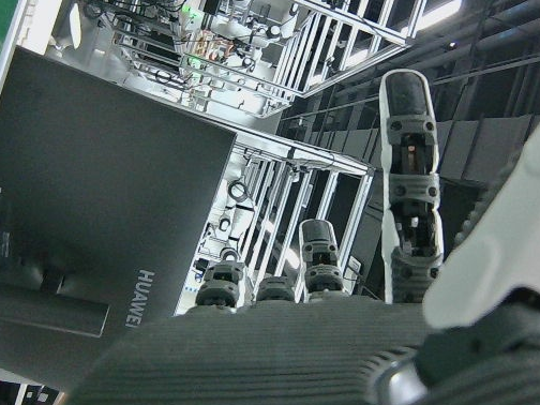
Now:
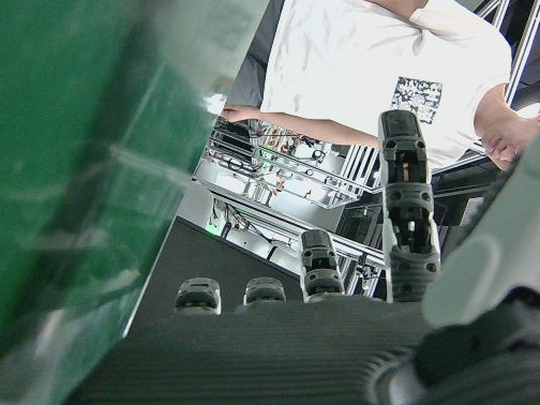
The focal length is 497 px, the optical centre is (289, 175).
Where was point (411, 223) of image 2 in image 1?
moved
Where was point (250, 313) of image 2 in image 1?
on the gripper
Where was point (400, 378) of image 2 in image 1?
moved
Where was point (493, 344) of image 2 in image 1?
on the gripper
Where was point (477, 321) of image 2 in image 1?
on the gripper
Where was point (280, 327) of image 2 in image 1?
on the gripper
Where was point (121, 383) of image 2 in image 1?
on the gripper
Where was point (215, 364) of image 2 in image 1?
on the gripper
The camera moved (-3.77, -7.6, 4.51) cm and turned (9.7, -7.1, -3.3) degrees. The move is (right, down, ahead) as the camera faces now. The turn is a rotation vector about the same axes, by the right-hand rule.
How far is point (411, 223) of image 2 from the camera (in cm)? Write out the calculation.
Match in image 1: it moved, so can't triangulate
Depth: about 18.2 cm
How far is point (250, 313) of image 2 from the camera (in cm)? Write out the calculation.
Match in image 1: it moves with the camera, so can't triangulate
Depth: about 10.1 cm
